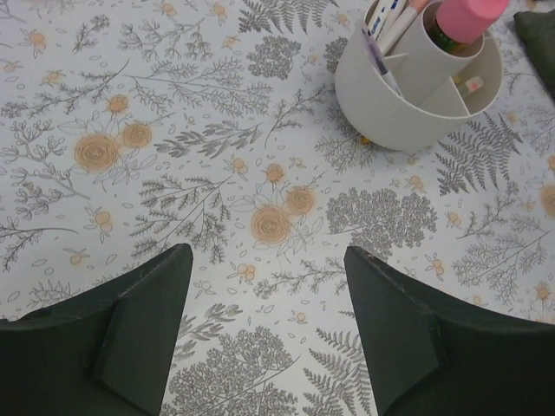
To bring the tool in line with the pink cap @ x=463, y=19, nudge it right.
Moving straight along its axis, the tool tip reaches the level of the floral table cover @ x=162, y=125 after 205mm.
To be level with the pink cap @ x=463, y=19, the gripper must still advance 205mm.
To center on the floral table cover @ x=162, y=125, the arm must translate left.
